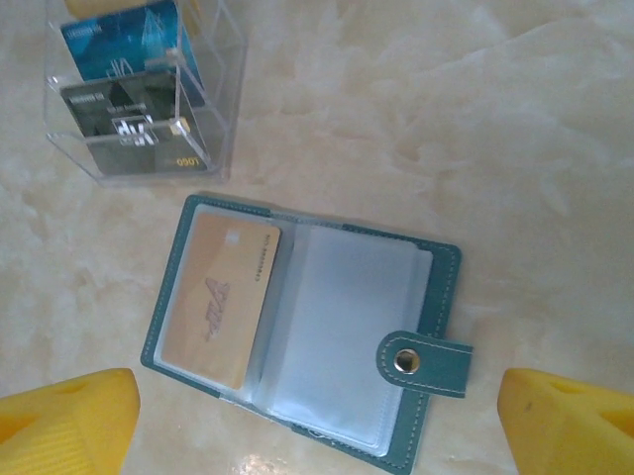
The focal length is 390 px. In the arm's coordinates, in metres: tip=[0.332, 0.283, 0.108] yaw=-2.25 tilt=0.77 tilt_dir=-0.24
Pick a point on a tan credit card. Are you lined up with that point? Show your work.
Tan credit card: at (213, 303)
Spot straight below the gripper: (384, 366)
Offset right in the image ≈ -0.094 m
Offset up in the image ≈ 0.029 m
Image right, in the arm's axes = (cos(yaw), sin(yaw)) = (cos(-2.25), sin(-2.25)) = (-0.628, -0.778)
Image up, in the arm's axes = (-sin(yaw), cos(yaw)) = (0.778, -0.628)
Move = offset right × image right + offset up × image up = -0.094 × (-0.628, -0.778) + 0.029 × (0.778, -0.628) = (0.082, 0.055) m
New position = tip + move = (0.332, 0.283) + (0.082, 0.055) = (0.414, 0.338) m
Distance to move = √(0.082² + 0.055²) = 0.099 m
Lined up (within 0.02 m)? 0.099 ≥ 0.02, so no
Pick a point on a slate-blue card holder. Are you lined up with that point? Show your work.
Slate-blue card holder: at (436, 297)
Spot straight below the gripper: (384, 366)
Offset right in the image ≈ 0.020 m
Offset up in the image ≈ 0.028 m
Image right, in the arm's axes = (cos(yaw), sin(yaw)) = (cos(-2.25), sin(-2.25)) = (-0.628, -0.778)
Image up, in the arm's axes = (-sin(yaw), cos(yaw)) = (0.778, -0.628)
Move = offset right × image right + offset up × image up = 0.020 × (-0.628, -0.778) + 0.028 × (0.778, -0.628) = (0.009, -0.033) m
New position = tip + move = (0.332, 0.283) + (0.009, -0.033) = (0.341, 0.250) m
Distance to move = √(0.009² + (-0.033)²) = 0.034 m
Lined up (within 0.02 m)? 0.034 ≥ 0.02, so no
